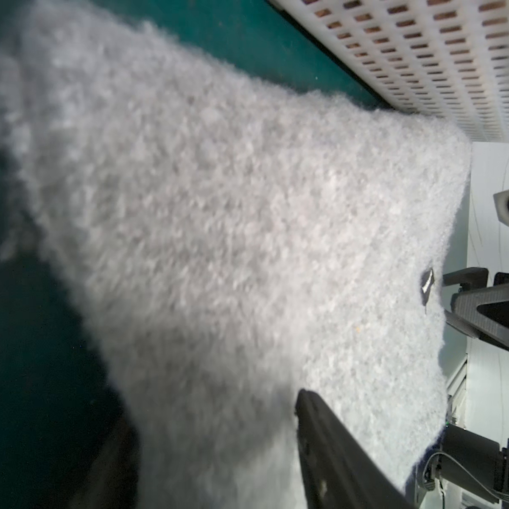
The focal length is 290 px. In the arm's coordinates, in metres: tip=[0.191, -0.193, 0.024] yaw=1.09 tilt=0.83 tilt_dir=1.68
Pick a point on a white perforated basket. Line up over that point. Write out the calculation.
White perforated basket: at (507, 66)
Going straight down, the gripper lands at: (193, 391)
Offset right in the image ≈ 0.127 m
Offset up in the image ≈ 0.127 m
Image right, in the arm's axes = (cos(yaw), sin(yaw)) = (cos(1.09), sin(1.09)) = (0.462, 0.887)
Image up, in the arm's axes = (-sin(yaw), cos(yaw)) = (-0.887, 0.462)
Move = offset right · image right + offset up · image up = 0.127 · (0.462, 0.887) + 0.127 · (-0.887, 0.462) = (-0.054, 0.171) m
New position = tip + move = (0.191, -0.193) + (-0.054, 0.171) = (0.137, -0.022) m
Distance to move = √((-0.054)² + 0.171²) = 0.179 m
Lined up before moving (within 0.02 m)? 0.179 ≥ 0.02, so no
